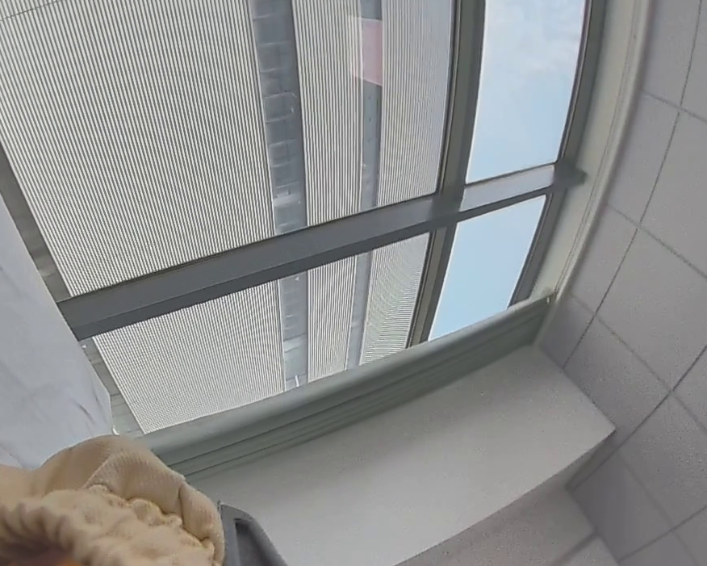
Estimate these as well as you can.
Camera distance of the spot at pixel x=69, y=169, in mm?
Maybe 1013 millimetres.
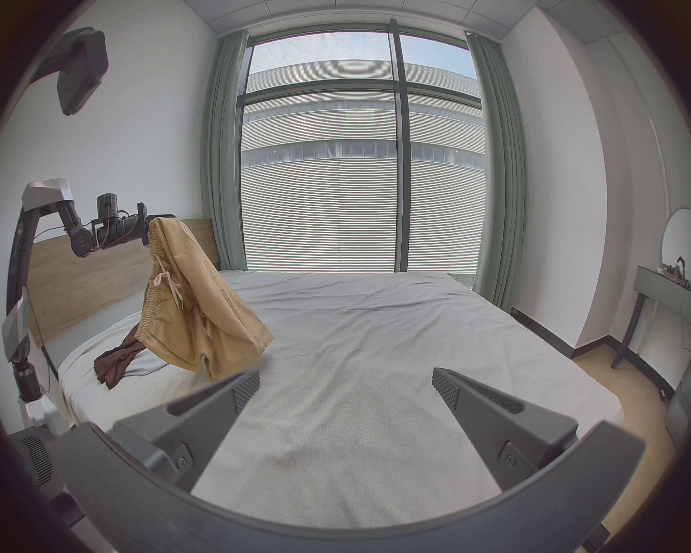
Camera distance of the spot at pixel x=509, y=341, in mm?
Maybe 516 millimetres.
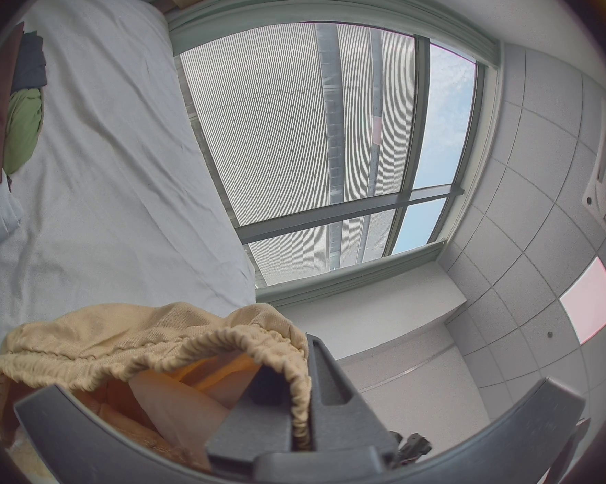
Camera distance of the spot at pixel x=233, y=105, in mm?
Maybe 865 millimetres.
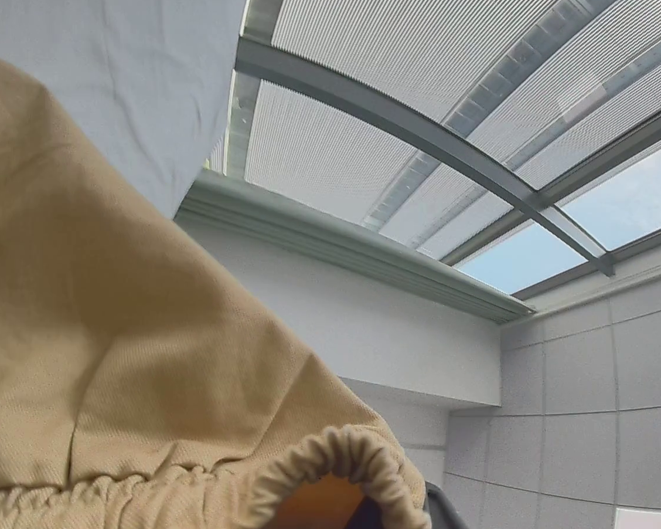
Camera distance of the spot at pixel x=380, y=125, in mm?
Maybe 1293 millimetres.
